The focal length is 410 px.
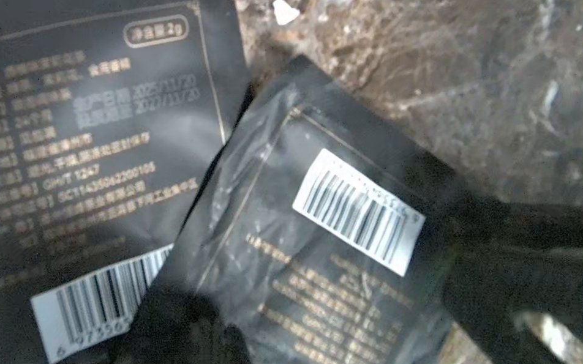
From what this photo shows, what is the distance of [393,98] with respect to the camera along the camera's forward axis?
0.119m

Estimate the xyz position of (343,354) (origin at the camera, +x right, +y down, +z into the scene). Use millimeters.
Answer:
(12, 40, 117)

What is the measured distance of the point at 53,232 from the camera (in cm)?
8.3

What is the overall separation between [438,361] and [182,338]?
0.080 metres

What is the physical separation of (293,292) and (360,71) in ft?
0.184

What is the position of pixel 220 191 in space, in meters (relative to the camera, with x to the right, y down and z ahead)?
(-0.017, 0.002, 0.095)

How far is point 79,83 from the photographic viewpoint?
0.081m

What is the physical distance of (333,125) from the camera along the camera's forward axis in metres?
0.107

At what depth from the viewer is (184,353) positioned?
0.281ft

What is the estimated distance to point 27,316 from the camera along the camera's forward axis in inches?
3.24

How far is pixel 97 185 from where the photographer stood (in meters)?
0.086

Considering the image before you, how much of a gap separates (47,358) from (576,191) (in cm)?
16.2

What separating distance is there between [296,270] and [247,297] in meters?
0.013

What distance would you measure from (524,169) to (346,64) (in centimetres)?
7.0

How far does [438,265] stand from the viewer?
12.7 cm

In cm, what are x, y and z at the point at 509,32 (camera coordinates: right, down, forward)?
(6.6, -4.4, 13.5)

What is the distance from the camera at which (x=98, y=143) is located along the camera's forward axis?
0.084 meters

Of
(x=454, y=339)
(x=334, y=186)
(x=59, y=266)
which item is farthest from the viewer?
(x=454, y=339)

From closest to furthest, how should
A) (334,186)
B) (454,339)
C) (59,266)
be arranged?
(59,266)
(334,186)
(454,339)

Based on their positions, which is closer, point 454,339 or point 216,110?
point 216,110

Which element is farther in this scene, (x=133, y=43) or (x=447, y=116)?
(x=447, y=116)

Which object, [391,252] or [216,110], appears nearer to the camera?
[216,110]

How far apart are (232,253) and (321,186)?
27 millimetres
